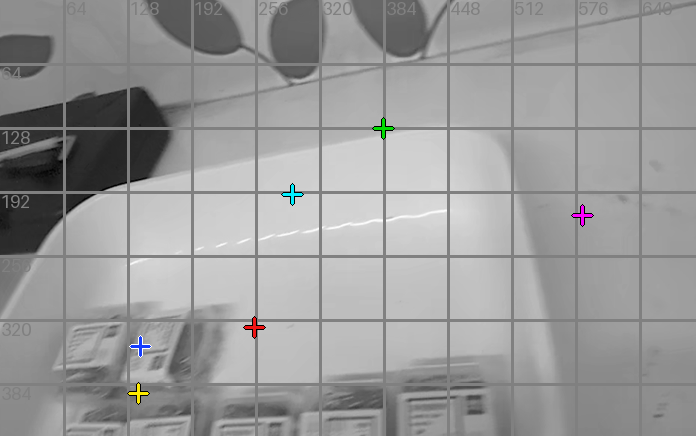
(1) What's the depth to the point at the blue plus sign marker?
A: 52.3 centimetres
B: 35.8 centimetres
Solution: B: 35.8 centimetres
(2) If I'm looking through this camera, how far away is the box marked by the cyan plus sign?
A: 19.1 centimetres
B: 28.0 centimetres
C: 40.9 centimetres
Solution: C: 40.9 centimetres
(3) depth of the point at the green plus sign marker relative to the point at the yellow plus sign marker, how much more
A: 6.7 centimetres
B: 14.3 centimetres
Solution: B: 14.3 centimetres
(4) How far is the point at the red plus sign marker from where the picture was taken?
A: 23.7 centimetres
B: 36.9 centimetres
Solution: B: 36.9 centimetres
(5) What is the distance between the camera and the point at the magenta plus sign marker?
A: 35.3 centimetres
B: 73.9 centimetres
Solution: A: 35.3 centimetres
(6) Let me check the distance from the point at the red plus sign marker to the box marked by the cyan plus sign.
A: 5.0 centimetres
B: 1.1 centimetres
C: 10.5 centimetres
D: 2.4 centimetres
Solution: C: 10.5 centimetres
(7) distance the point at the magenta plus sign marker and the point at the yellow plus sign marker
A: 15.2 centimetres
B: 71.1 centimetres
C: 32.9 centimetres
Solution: C: 32.9 centimetres
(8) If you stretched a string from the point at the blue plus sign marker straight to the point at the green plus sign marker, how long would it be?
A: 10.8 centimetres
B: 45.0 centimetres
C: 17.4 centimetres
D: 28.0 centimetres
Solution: D: 28.0 centimetres
